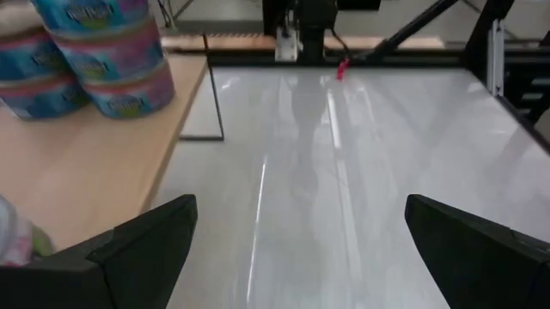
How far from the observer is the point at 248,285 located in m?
0.299

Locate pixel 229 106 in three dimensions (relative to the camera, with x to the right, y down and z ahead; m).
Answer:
(-0.091, -0.099, 0.534)

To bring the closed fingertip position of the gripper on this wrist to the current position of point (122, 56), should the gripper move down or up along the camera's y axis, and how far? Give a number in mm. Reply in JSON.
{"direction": "up", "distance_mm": 102}

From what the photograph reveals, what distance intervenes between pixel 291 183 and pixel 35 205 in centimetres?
27.9

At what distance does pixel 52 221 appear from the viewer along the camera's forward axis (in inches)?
7.38

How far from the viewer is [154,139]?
24.8 cm

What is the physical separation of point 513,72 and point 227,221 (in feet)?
2.346

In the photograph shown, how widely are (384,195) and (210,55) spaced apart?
514 millimetres

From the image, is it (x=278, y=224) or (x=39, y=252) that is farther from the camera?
(x=278, y=224)

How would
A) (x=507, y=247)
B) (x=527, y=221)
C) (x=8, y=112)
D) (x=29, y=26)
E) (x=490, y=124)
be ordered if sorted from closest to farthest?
(x=507, y=247) → (x=29, y=26) → (x=8, y=112) → (x=527, y=221) → (x=490, y=124)

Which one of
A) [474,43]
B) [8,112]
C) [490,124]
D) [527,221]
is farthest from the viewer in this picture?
[474,43]

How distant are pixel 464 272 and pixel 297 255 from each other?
259 mm

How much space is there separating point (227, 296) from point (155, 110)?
0.674 ft

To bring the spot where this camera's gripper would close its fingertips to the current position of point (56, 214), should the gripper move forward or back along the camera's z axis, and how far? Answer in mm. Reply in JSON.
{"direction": "forward", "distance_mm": 82}

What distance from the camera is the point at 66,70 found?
25.6 cm

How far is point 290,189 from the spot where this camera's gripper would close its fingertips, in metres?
0.282

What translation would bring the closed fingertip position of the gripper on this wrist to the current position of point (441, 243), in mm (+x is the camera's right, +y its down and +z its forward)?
(41, 8, -23)

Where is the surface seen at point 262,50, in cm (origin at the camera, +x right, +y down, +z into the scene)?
(-3.7, -26.5, 68.4)

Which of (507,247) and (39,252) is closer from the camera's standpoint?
(507,247)

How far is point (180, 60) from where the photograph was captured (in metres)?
0.352

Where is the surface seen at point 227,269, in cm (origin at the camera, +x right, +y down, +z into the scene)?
(-5.6, 12.5, 31.2)

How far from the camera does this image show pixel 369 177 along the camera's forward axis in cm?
40.4

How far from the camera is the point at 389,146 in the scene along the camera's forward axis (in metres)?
0.450

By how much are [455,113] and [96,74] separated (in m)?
0.557

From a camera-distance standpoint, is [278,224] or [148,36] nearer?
[148,36]

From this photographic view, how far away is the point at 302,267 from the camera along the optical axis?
0.312 m

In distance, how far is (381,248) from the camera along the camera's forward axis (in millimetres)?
326
